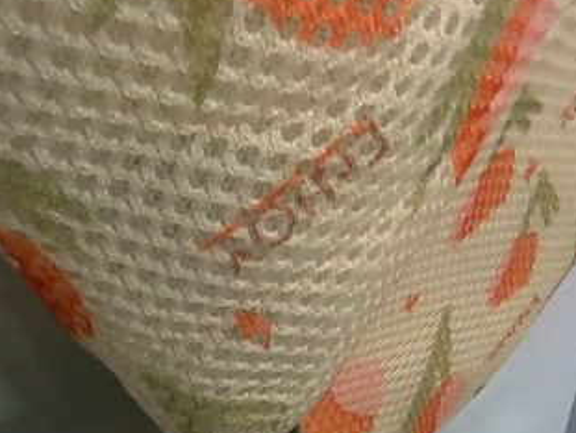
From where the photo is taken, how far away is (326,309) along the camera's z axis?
0.338 feet

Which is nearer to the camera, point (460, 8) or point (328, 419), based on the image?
point (460, 8)

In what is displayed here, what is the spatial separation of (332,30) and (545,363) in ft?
1.43

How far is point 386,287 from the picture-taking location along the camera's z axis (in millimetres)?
120

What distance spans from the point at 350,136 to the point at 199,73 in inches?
0.94

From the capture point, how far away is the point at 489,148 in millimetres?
134

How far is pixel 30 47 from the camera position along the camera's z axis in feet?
0.24

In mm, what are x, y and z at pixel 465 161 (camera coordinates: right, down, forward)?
(31, -9, 128)

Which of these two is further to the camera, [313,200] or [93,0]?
[313,200]

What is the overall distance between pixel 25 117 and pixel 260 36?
0.03 m

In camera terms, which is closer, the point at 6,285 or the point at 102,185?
the point at 102,185

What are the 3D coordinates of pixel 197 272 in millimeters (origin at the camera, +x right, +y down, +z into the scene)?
(-11, 7, 89)

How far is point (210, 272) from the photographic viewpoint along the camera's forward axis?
90 mm

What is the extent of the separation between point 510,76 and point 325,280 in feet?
0.17

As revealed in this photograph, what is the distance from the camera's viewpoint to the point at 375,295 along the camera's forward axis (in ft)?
0.37

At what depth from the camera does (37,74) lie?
0.242ft

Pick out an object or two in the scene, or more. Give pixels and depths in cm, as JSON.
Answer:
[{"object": "fabric", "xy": [256, 132], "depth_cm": 8.5}]

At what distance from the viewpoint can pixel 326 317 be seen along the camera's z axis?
103mm
